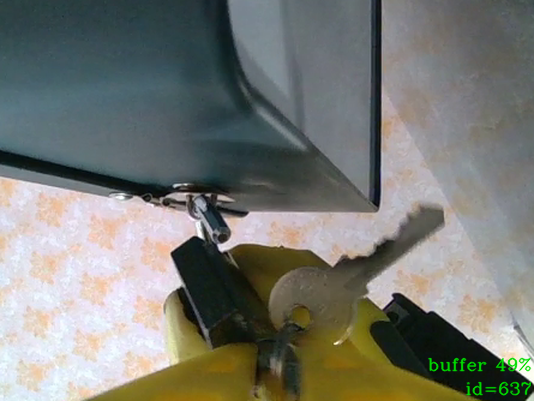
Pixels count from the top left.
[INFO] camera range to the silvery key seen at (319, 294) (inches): 4.2
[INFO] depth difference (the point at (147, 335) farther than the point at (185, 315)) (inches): 24.3
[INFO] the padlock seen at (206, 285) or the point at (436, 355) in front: padlock seen at (206, 285)
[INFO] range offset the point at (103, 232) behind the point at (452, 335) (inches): 22.4
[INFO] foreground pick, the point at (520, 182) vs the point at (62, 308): point at (520, 182)
